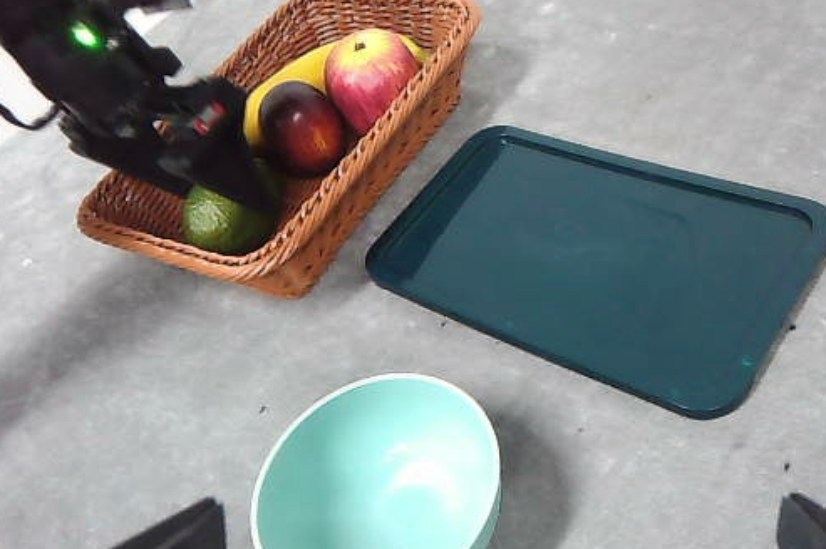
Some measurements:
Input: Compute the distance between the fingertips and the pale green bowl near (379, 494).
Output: 29.1 cm
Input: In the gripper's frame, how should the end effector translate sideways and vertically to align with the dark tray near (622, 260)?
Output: right: 7.5 cm, down: 5.1 cm
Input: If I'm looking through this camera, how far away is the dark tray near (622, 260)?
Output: 46.5 cm
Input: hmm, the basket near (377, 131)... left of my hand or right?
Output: left
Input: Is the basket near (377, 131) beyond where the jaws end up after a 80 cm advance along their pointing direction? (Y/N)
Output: N
